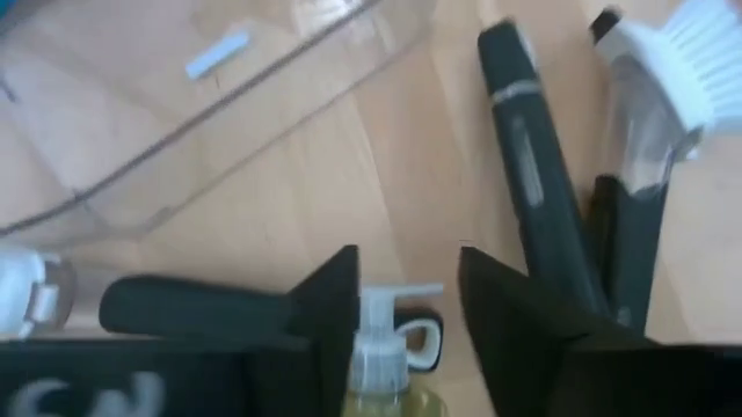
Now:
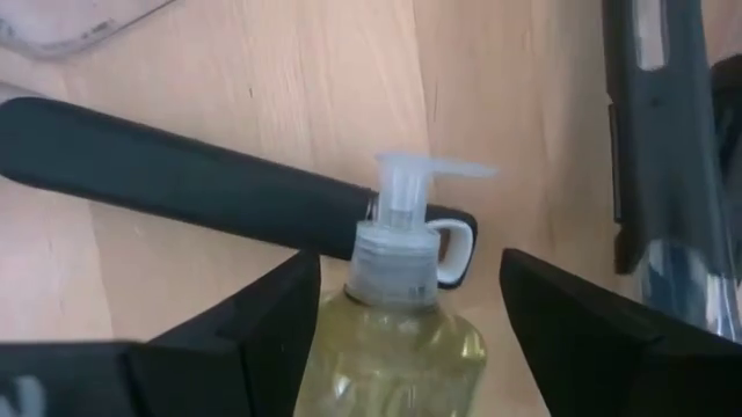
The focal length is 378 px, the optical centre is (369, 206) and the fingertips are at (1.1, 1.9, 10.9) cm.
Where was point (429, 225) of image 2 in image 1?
[401, 329]
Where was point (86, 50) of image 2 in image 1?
[151, 228]
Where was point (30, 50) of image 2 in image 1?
[116, 234]
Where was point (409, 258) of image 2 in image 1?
[386, 359]
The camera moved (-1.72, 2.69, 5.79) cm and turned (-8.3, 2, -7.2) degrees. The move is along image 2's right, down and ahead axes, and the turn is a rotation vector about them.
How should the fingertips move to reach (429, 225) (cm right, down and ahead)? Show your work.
Same point in image 1: (401, 329)
Lens distortion: small
With the camera's turn undone = (401, 329) rotated by (8.3, -2, 7.2) degrees = (375, 273)
Parallax in x = 375 - 429 = -54 px
Pixels from centre = 375 - 369 = 6 px
Depth = (focal length × move right - pixels from centre × move ahead) / parallax = (378 × (-1.72) - 6 × 5.79) / (-54) = (-650.16 - 34.74) / (-54) = -684.9 / (-54) = 12.7 cm
Right of the camera = (x - centre x) × depth / focal length = (429 - 369) × 12.7 / 378 = 2.0 cm
Down from the camera = (y - centre y) × depth / focal length = (225 - 206) × 12.7 / 378 = 0.6 cm
Offset = (right, down, depth) - fingertips = (2.0, 0.6, 12.7) - (1.1, 1.9, 10.9) = (0.9, -1.3, 1.8) cm
Between the fingers? no
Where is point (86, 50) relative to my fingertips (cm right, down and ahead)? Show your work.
Same point in image 1: (151, 228)
Lens distortion: small
With the camera's turn undone = (151, 228) rotated by (8.3, -2, 7.2) degrees = (134, 144)
Parallax in y = 144 - 50 = 94 px
Pixels from centre = 144 - 206 = -62 px
Depth = (focal length × move down - pixels from centre × move ahead) / parallax = (378 × 2.69 - (-62) × 5.79) / 94 = (1016.82 - (-358.98)) / 94 = 1375.8 / 94 = 14.6 cm
Right of the camera ≈ -11.1 cm
Down from the camera ≈ -6.2 cm
Offset = (right, down, depth) - fingertips = (-11.1, -6.2, 14.6) - (1.1, 1.9, 10.9) = (-12.2, -8.1, 3.7) cm
Between the fingers? no
